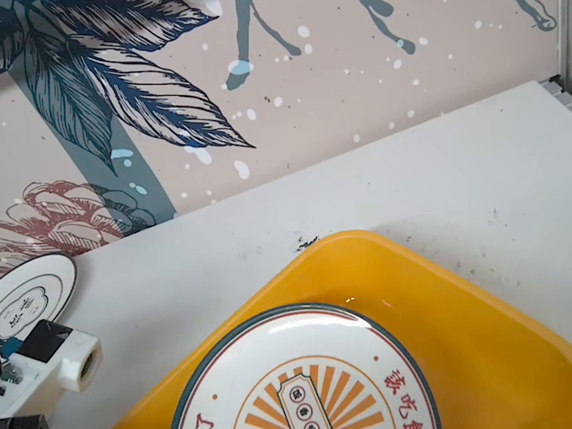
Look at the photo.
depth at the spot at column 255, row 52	567mm.
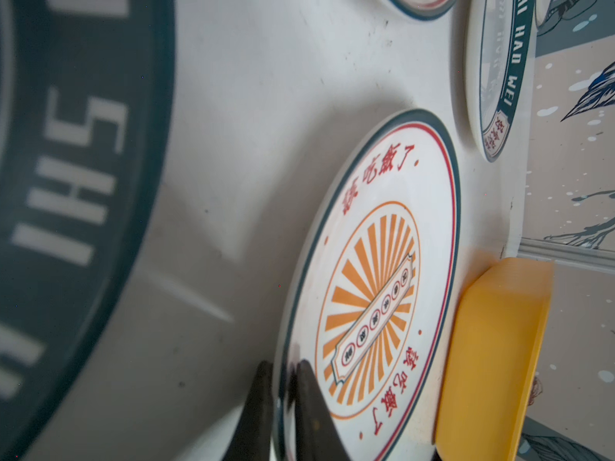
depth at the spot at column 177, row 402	71mm.
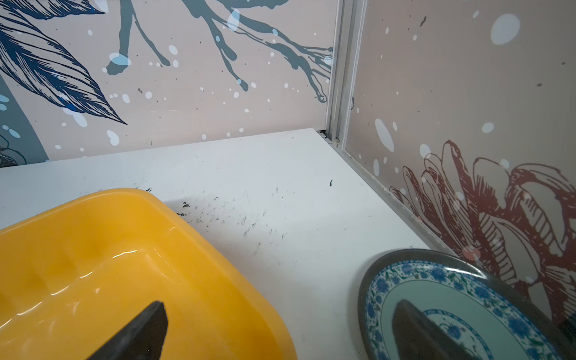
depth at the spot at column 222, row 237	263mm.
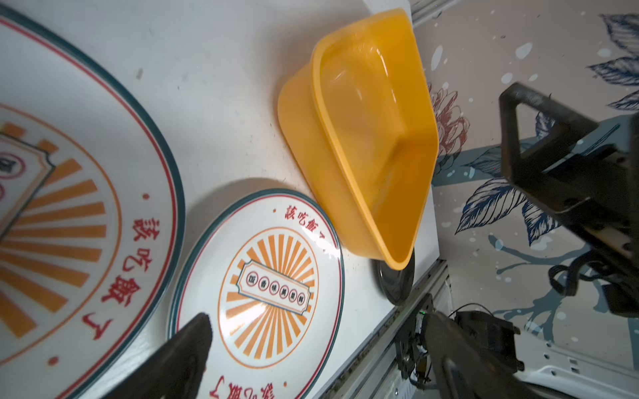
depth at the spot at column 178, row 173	147mm.
